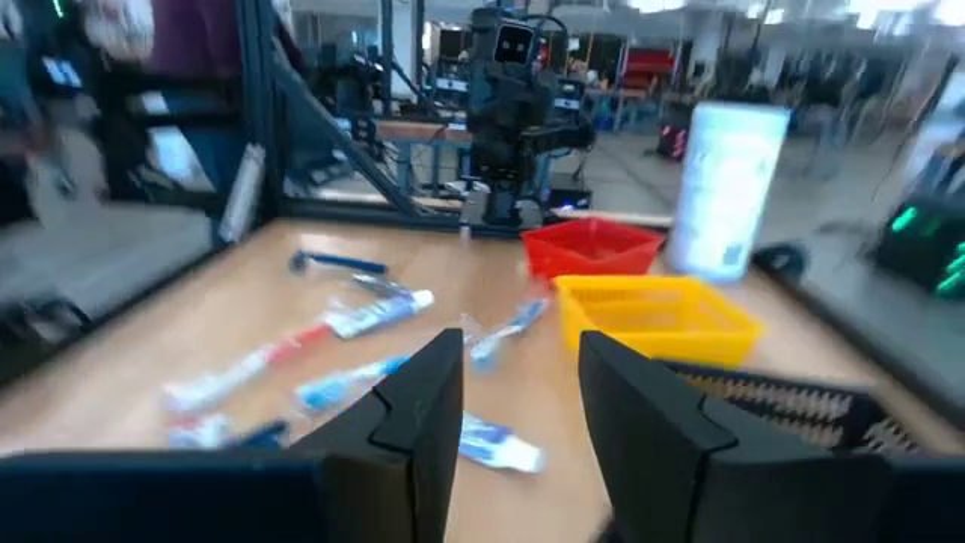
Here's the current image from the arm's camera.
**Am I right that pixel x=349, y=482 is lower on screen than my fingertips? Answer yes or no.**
Yes.

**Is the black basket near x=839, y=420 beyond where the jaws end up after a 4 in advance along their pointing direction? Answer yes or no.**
yes

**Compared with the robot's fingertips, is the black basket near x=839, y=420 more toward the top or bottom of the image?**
The black basket near x=839, y=420 is closer to the bottom edge than the robot's fingertips.

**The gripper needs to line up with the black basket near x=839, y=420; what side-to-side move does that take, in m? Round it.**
0.24 m right, roughly.

